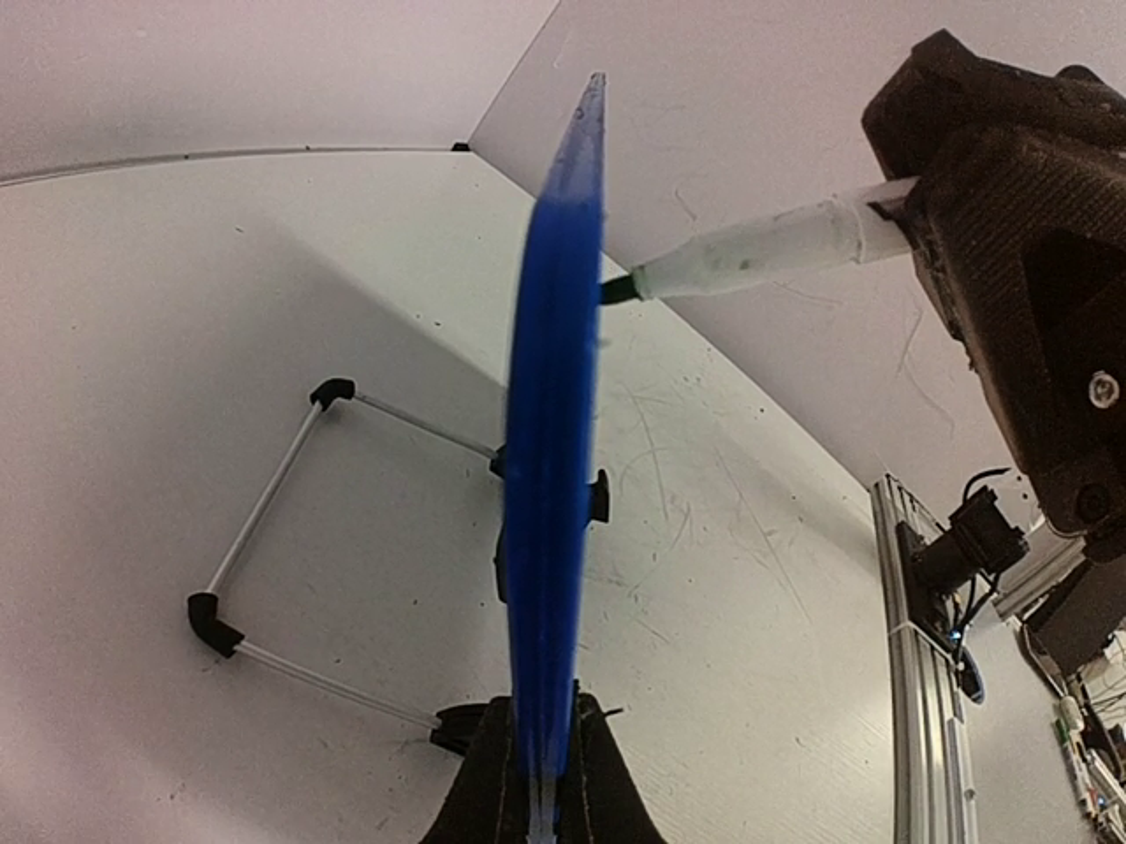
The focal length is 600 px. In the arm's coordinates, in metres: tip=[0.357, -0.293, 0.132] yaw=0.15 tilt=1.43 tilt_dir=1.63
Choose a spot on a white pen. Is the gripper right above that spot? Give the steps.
White pen: pixel (850, 227)
Spot straight below the gripper: (346, 839)
Gap right in the image ≈ -0.008 m, ignoring height (the point only appears right of the landing spot because of the viewpoint)
Gap up in the image ≈ 0.020 m
Image right, in the arm's axes = (cos(yaw), sin(yaw)) = (cos(0.15), sin(0.15)) = (0.989, 0.149)
Image up, in the arm's axes = (-sin(yaw), cos(yaw)) = (-0.149, 0.989)
Move = gap right * image right + gap up * image up = -0.008 * (0.989, 0.149) + 0.020 * (-0.149, 0.989) = (-0.011, 0.019) m
Target = tip + move = (0.357, -0.293) + (-0.011, 0.019) = (0.346, -0.274) m
Distance to move = sqrt((-0.011)^2 + 0.019^2) = 0.022 m
Lined up (within 0.02 m)? 0.022 >= 0.02, so no
